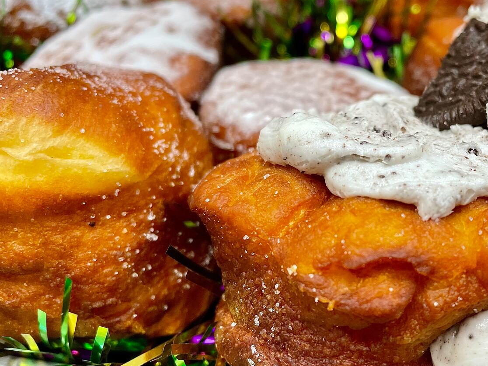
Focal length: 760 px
<question>How far off is the cream topping dollop at (x=414, y=154) from whoever took this picture?
(A) 186 mm
(B) 333 mm
(C) 595 mm</question>
<answer>(A) 186 mm</answer>
<question>Between pixel (x=366, y=262) and the round donut at (x=278, y=96), which is at greater depth?
(A) the round donut at (x=278, y=96)
(B) pixel (x=366, y=262)</question>
<answer>(A) the round donut at (x=278, y=96)</answer>
<question>Check whether the distance from the camera to pixel (x=244, y=30) exceeds 100 mm.
(A) Yes
(B) No</question>
<answer>(A) Yes</answer>
<question>Can you tell me which is farther away, pixel (x=3, y=3) or pixel (x=374, y=267)?
(A) pixel (x=374, y=267)
(B) pixel (x=3, y=3)</question>
<answer>(B) pixel (x=3, y=3)</answer>
